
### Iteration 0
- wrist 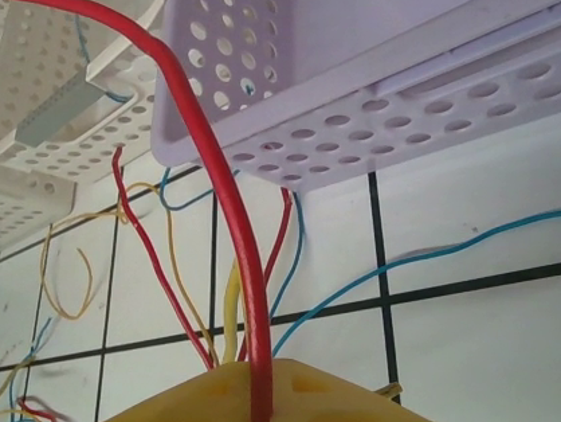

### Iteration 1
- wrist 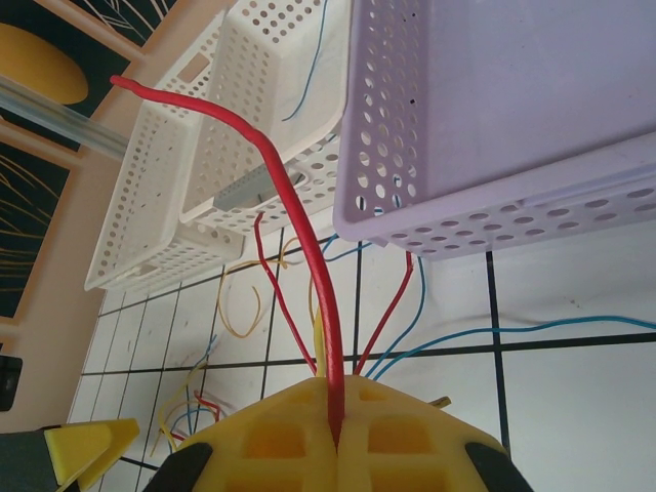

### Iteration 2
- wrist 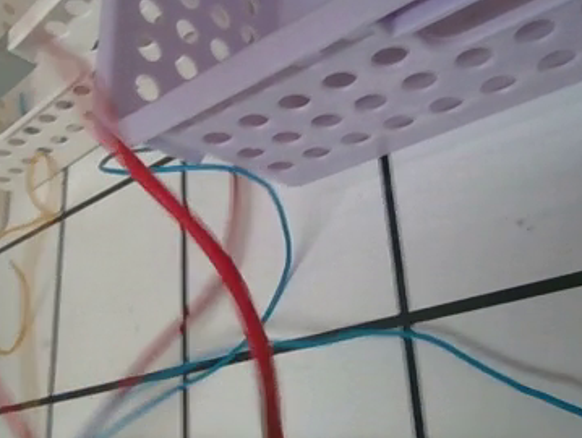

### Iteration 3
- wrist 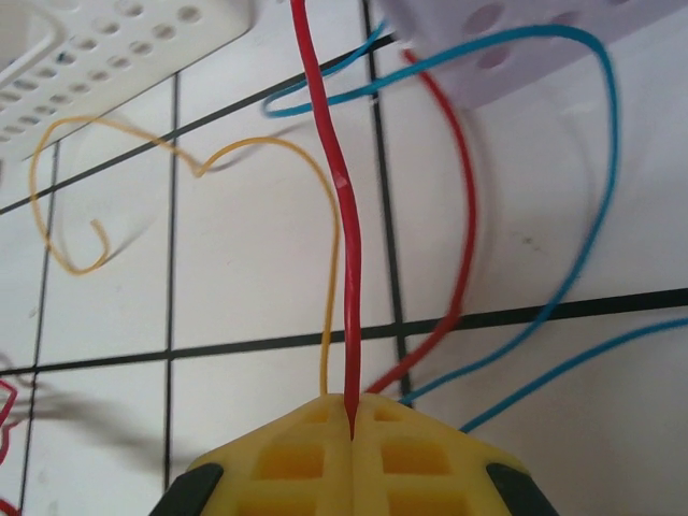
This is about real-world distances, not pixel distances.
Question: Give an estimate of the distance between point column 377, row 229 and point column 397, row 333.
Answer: 34mm

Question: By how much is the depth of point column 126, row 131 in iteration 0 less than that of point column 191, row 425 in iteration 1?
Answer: 70mm

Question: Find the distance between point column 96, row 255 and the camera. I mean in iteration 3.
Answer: 208mm

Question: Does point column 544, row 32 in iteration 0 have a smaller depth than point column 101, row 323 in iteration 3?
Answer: yes

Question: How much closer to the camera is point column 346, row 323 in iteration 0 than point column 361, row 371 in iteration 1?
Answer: 53mm

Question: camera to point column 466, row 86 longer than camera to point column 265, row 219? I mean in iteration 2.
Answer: no

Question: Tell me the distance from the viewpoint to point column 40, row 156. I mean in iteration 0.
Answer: 346mm

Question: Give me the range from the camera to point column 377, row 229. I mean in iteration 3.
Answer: 136mm

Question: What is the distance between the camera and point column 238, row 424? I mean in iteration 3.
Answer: 149mm

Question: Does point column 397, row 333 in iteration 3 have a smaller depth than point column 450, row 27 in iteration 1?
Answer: yes

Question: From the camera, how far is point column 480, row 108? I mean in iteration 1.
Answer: 272mm

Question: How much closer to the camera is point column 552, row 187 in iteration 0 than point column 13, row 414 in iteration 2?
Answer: 143mm

